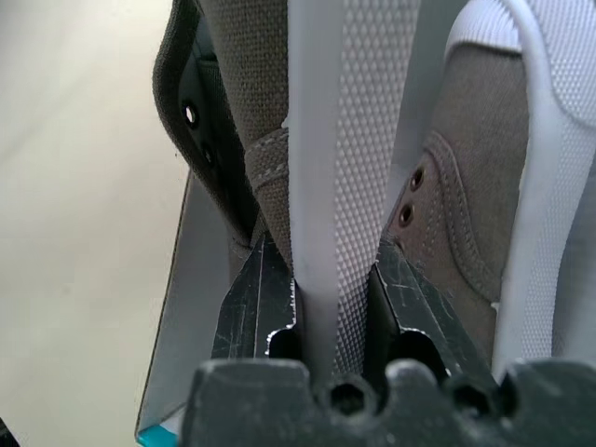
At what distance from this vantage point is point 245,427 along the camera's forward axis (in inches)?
1.82

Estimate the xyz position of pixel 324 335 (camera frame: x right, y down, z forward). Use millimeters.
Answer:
(6, 21, 69)

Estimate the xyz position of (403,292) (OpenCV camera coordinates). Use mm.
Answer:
(20, 13, 66)

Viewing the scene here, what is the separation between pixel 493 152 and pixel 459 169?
0.010 metres

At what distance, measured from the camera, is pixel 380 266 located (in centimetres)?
7.1

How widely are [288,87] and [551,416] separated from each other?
0.210 ft

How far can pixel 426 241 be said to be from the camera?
120 millimetres

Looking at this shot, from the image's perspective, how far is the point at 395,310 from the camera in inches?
2.47

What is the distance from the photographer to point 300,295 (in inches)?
2.66

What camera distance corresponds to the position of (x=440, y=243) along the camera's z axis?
11.7cm

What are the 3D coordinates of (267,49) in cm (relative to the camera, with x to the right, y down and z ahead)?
(-0.4, -3.1, 6.5)

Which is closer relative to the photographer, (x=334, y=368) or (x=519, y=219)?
(x=334, y=368)

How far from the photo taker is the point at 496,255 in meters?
0.106

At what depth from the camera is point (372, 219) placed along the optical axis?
66 mm

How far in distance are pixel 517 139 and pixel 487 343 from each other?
5.9 cm

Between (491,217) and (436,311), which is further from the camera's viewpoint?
(491,217)

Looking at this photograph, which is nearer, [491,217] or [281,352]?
[281,352]

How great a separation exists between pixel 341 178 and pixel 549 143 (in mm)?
69

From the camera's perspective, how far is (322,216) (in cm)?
6.3

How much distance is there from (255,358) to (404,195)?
8.6 cm

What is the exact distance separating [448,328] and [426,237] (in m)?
0.062
